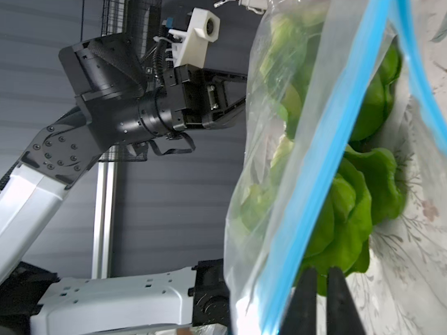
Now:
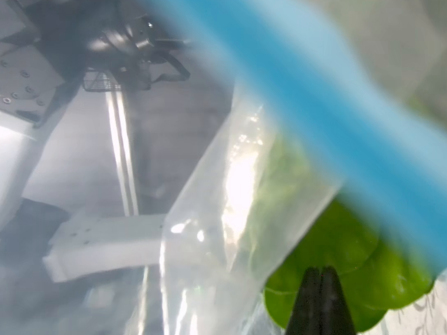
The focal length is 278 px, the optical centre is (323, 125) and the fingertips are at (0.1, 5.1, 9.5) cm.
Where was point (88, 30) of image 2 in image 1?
[128, 116]
